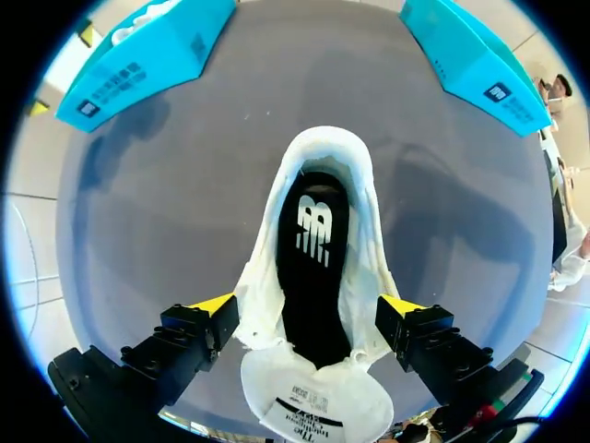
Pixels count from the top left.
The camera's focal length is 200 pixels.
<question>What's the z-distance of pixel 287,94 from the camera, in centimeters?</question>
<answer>20.3 cm.</answer>
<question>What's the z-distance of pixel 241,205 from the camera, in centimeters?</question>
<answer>20.0 cm.</answer>
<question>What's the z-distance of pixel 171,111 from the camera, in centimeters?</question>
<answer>19.5 cm.</answer>
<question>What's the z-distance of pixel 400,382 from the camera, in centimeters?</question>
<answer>20.7 cm.</answer>
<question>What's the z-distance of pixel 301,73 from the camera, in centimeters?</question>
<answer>20.4 cm.</answer>
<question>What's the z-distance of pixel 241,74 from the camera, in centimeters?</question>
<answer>20.0 cm.</answer>
